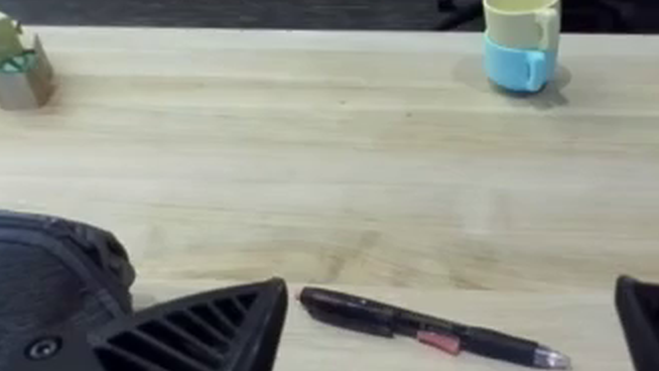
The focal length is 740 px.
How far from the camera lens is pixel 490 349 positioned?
1.154ft

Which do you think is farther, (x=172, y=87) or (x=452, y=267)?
(x=172, y=87)

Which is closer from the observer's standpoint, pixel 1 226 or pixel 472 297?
pixel 1 226

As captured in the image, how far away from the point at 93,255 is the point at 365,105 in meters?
0.258

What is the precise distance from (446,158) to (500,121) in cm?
6.0

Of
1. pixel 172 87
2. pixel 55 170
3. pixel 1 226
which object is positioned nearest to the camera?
pixel 1 226

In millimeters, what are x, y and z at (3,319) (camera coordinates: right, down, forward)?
(-138, 58, 339)

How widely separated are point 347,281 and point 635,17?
2300mm

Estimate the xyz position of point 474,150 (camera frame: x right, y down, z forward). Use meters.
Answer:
(0.099, -0.024, 0.497)

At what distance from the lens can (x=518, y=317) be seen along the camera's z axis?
37.3cm

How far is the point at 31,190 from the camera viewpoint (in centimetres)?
51.0

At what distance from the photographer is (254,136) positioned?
0.538 metres

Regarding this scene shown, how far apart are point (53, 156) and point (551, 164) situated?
13.35 inches

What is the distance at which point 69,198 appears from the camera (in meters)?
0.500

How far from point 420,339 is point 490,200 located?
0.401 feet

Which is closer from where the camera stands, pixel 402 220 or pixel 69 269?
pixel 69 269

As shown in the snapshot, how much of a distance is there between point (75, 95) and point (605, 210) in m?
0.409

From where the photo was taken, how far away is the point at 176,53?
65.0 cm

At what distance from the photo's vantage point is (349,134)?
0.528 m

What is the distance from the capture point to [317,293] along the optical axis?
0.390 metres

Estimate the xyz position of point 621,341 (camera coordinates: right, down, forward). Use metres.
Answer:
(0.147, 0.079, 0.352)

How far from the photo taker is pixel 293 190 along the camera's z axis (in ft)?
1.578

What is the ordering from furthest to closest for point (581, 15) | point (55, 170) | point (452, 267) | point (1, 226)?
point (581, 15) > point (55, 170) > point (452, 267) > point (1, 226)
